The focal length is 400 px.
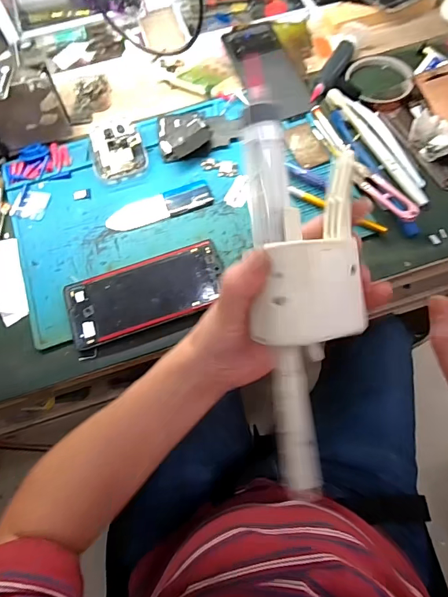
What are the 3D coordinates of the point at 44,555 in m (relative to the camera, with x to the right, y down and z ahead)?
(-0.142, 0.203, 0.318)

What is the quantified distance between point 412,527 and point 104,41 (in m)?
0.787

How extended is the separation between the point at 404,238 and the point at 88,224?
35.0 centimetres

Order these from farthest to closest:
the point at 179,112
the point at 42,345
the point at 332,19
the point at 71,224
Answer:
the point at 332,19 > the point at 179,112 > the point at 71,224 > the point at 42,345

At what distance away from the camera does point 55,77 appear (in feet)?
1.757

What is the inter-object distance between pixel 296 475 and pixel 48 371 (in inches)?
10.35

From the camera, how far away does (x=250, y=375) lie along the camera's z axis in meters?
0.301

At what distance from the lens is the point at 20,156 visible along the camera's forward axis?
492 mm

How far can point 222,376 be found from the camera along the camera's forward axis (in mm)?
298

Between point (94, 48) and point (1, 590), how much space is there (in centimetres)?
62.4

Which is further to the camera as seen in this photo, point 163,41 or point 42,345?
point 163,41

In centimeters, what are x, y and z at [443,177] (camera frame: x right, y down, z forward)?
(25.2, -13.9, 46.2)

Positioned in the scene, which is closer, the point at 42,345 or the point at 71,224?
the point at 42,345

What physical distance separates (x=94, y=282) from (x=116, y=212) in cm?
9.0

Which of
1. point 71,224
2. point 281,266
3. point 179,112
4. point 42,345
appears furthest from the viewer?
point 179,112

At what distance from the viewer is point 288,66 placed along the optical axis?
1.719 ft

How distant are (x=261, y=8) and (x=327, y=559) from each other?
27.23 inches

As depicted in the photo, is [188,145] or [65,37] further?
[65,37]

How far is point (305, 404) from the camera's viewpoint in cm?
24.7

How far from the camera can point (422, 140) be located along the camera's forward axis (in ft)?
1.519

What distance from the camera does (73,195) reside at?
1.535 feet

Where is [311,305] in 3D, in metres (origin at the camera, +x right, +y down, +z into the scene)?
(0.049, 0.004, 0.226)

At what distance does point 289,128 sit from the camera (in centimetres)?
48.7
